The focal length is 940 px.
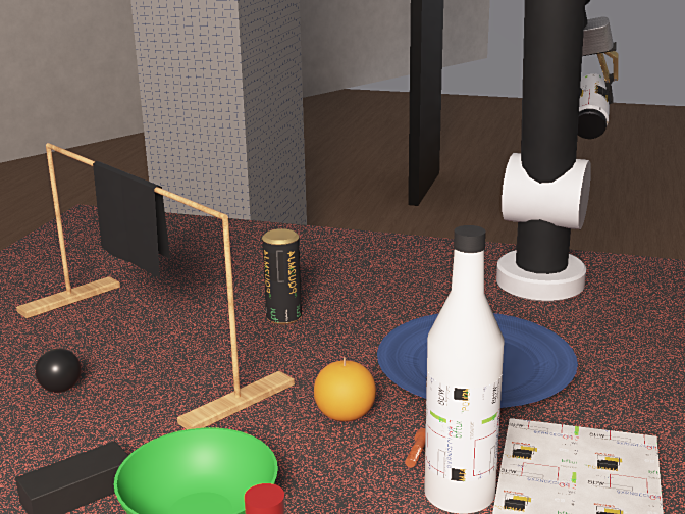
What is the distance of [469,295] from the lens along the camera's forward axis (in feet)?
2.957

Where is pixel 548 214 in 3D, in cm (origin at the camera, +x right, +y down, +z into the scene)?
(31.0, -6.3, 140.0)

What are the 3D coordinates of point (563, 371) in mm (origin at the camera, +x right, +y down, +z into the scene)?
(287, 149, 1213)

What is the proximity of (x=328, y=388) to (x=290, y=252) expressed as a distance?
28.8 cm

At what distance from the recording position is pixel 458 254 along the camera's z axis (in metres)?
0.893

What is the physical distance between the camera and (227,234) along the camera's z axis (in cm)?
108.6

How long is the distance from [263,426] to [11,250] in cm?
75.9

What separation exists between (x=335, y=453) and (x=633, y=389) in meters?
0.403

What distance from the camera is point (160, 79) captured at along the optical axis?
8.069ft

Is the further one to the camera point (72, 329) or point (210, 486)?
point (72, 329)

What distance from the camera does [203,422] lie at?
112.6cm

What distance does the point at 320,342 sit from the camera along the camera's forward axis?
1.329 metres

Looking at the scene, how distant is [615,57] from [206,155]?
1.186 metres

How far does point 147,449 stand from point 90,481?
0.219 feet

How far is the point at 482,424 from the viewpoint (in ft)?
3.070

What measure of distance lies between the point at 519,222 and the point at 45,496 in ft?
2.683

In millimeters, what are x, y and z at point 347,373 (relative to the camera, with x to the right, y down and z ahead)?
(5, 139, 1110)

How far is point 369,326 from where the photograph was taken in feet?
4.496

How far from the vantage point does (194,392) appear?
3.966ft

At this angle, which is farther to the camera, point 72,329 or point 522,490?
point 72,329
